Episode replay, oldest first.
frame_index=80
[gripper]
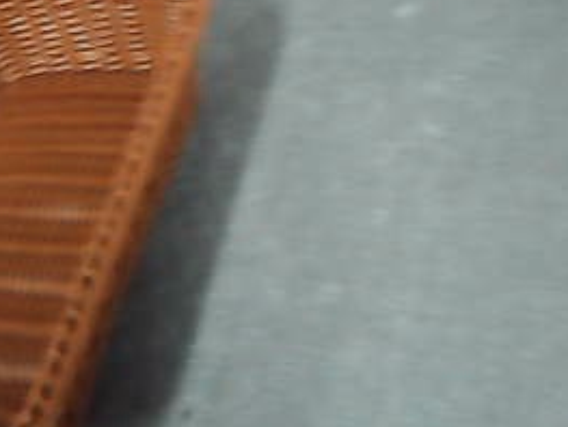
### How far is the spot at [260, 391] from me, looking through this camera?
The depth at the spot at [260, 391] is 42.4 centimeters.

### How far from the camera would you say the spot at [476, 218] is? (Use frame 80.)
The z-distance from the camera to the spot at [476, 218] is 44.1 centimeters.

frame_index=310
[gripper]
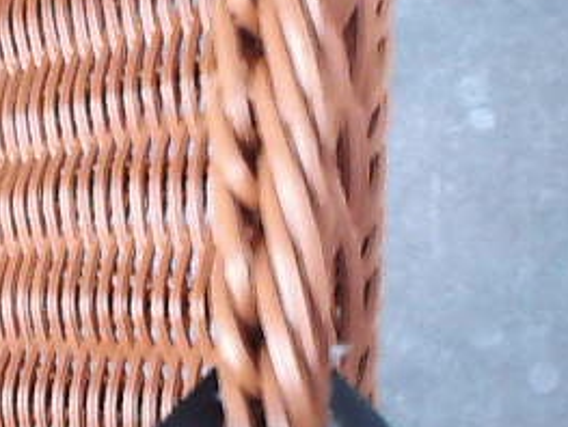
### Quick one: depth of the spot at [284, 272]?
Measured from the camera, the spot at [284, 272] is 11.3 centimeters away.

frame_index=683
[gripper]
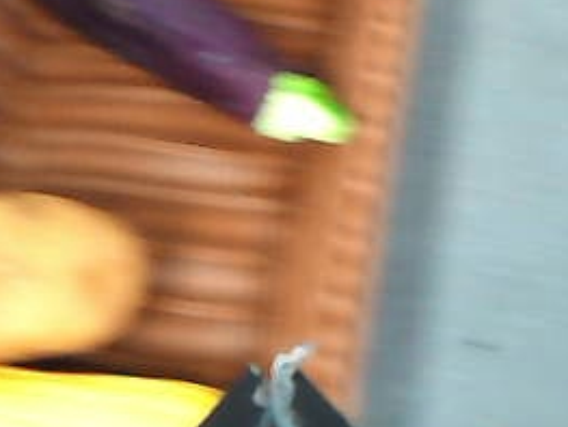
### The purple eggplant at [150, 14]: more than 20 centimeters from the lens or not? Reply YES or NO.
YES

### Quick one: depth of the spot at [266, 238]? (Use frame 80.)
Relative to the camera, the spot at [266, 238] sits at a depth of 47.1 centimeters.

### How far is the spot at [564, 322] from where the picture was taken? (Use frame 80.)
The depth at the spot at [564, 322] is 40.0 centimeters.

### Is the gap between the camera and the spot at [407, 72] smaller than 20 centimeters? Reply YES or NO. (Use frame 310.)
NO

